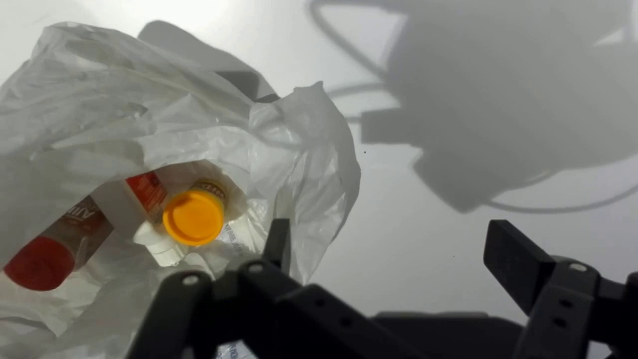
**Which horizontal direction does the red-capped bottle take toward the white cap seen at 164,247 in this image, right or left?**
right

**Using the red label as the origin, is the white cap seen at 164,247 up or down along the image's vertical axis?**
down

**Which way across the photo must the red-capped bottle be dragged so that it reaches the little orange-lidded tub seen at 194,215? Answer right or left.**
right

**Please state how far the red-capped bottle seen at 67,244 has to travel left/right, up/down and forward/back, in directions relative to the camera, to get to the red label seen at 148,191.**
right by 0.04 metres; up by 0.04 metres; forward by 0.04 metres

**Given a maximum jaw aperture of 0.15 metres, is the little orange-lidded tub seen at 194,215 narrow enough to be grasped between the jaws? Reply YES or NO.**
YES

